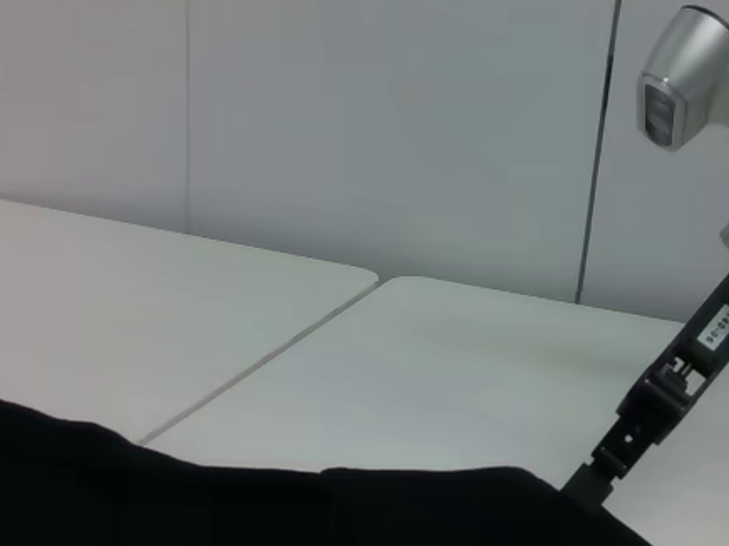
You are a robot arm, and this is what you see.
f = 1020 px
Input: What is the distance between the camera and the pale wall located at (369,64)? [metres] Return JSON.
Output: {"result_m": 0.870}
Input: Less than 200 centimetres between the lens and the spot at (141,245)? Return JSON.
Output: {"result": true}
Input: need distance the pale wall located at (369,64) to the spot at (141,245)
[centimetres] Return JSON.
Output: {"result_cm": 26.0}
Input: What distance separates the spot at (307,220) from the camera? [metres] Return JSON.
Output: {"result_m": 0.930}
